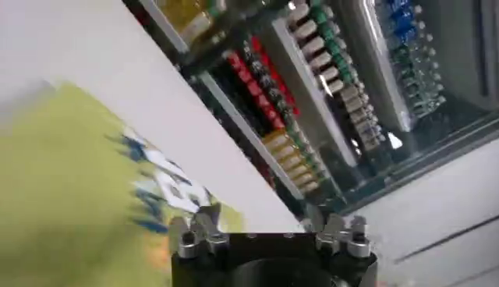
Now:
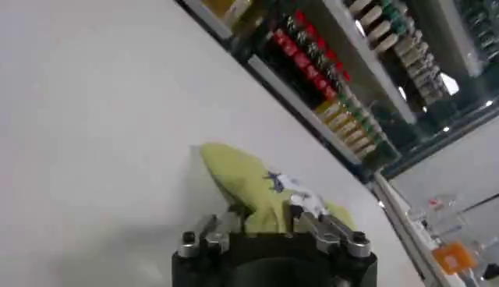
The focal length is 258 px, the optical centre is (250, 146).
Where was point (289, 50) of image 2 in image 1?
[243, 76]
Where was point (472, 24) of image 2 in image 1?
[405, 85]
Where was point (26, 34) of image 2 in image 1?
out of view
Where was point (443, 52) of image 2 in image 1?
[381, 106]
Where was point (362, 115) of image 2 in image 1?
[308, 152]
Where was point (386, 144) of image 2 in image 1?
[328, 183]
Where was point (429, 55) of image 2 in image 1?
[370, 106]
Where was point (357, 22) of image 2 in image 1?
[308, 62]
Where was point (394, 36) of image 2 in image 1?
[340, 82]
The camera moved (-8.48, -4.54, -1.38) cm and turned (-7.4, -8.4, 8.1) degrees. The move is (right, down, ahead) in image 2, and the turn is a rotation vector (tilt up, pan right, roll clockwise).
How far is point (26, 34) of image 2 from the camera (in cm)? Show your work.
In image 1: out of view, so can't triangulate
Estimated depth ≈ 17.3 cm
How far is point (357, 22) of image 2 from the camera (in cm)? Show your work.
In image 1: (308, 62)
Lens distortion: small
With the camera's turn undone = (308, 62) rotated by (7.4, 8.4, -8.1) degrees = (337, 8)
Shift in x = 337 − 357 = -20 px
Pixels from centre = 337 − 250 = 87 px
Depth = (focal length × move right − pixels from centre × move ahead) / shift = (258 × (-8.48) − 87 × (-1.38)) / (-20) = (-2187.84 − (-120.06)) / (-20) = -2067.78 / (-20) = 103.4 cm
